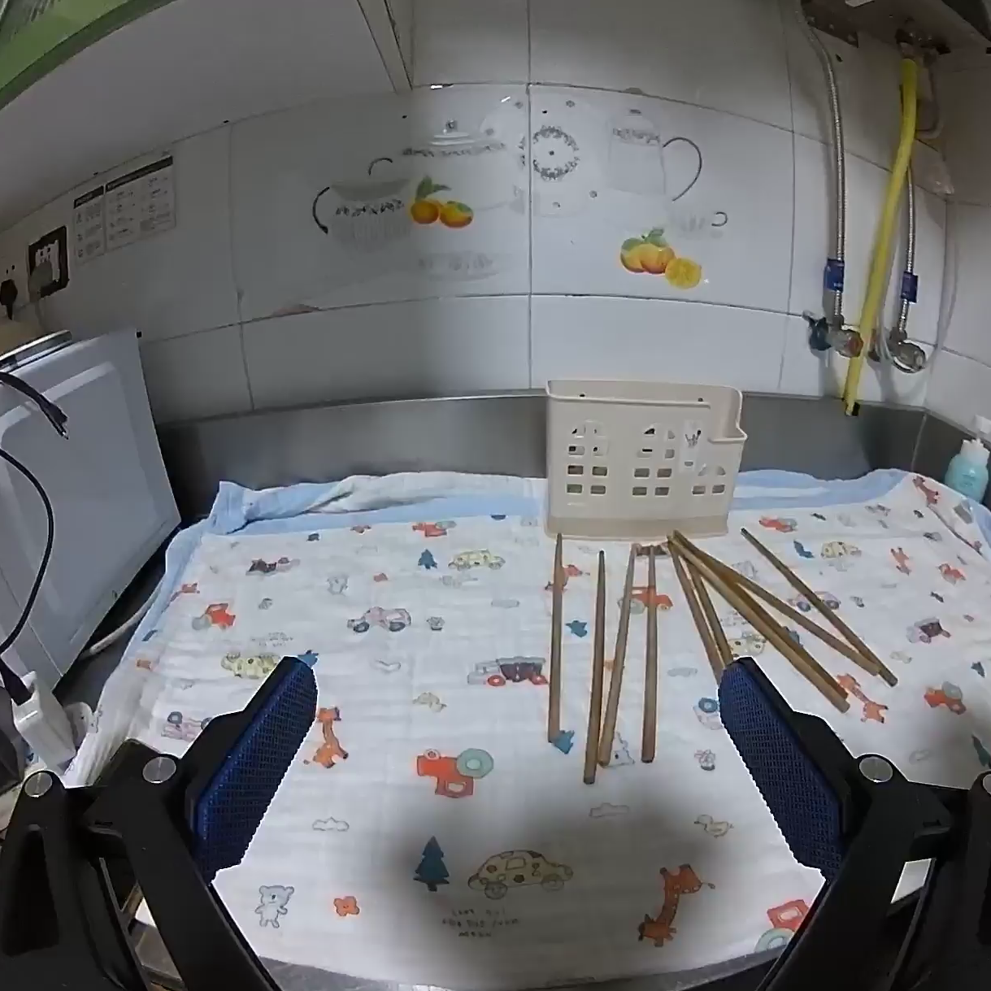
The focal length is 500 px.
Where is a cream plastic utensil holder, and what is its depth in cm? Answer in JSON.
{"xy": [645, 459], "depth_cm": 44.5}
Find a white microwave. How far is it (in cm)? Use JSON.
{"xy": [103, 477], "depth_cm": 35.6}
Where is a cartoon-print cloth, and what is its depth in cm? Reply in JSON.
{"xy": [428, 841], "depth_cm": 22.4}
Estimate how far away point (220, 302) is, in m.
0.460
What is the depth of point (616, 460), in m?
0.448
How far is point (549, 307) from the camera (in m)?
0.514
